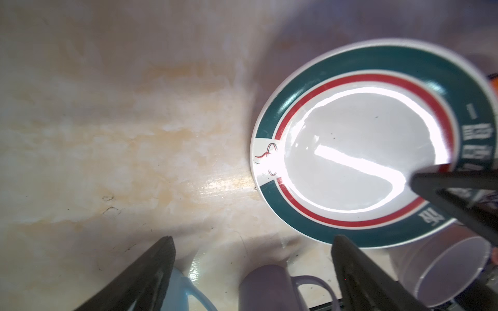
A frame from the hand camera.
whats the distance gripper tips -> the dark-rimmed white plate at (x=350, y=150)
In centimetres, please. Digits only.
12.9

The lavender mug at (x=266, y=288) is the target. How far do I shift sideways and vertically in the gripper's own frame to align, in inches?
right 0.8, down 5.8

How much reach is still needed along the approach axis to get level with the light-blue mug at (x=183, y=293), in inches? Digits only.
1.5

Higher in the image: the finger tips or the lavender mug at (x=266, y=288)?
the finger tips

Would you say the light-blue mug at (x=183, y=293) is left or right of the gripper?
left

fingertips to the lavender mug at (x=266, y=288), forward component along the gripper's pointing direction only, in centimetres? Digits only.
5.6

